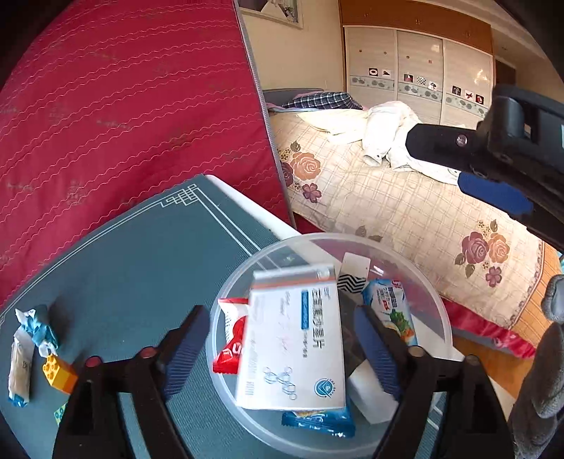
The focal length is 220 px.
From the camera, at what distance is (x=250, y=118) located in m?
0.596

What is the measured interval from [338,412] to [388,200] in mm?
778

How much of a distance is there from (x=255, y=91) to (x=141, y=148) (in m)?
0.404

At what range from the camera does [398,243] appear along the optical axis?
2.416 ft

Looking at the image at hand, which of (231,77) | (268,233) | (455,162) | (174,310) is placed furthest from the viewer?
(231,77)

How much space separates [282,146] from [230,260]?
2.418ft

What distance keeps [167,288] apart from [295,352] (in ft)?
0.632

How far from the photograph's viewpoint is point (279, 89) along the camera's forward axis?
1498 mm

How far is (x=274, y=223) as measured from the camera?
32.1 cm

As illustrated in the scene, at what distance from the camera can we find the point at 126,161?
0.401 m

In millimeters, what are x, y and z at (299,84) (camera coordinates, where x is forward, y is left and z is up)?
(1818, -174, 1738)

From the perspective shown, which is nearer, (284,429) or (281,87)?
(284,429)

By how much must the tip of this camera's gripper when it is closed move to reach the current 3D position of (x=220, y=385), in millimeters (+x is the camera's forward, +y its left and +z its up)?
(3, 46, -66)

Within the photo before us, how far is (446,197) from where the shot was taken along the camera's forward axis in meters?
0.649

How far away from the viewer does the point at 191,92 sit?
45.0cm

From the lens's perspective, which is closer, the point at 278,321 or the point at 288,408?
the point at 288,408

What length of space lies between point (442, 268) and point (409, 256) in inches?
5.98

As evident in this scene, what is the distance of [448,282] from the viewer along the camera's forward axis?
0.653 meters

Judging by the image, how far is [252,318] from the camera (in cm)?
14.0

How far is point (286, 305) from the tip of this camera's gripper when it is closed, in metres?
0.012

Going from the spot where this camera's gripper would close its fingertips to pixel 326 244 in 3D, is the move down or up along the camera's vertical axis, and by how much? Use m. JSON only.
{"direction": "up", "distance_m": 0.039}

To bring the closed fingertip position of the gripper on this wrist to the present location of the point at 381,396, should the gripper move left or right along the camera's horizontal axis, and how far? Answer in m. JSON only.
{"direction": "right", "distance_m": 0.069}

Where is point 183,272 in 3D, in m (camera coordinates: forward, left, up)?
(0.256, 0.128, -0.031)

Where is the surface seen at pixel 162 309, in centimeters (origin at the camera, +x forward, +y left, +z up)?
(21.8, 14.0, -7.0)

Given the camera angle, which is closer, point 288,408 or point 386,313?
point 288,408

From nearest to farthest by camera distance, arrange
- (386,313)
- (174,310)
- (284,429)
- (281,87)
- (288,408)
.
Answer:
(288,408), (284,429), (386,313), (174,310), (281,87)

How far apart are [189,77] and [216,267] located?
1.833 ft
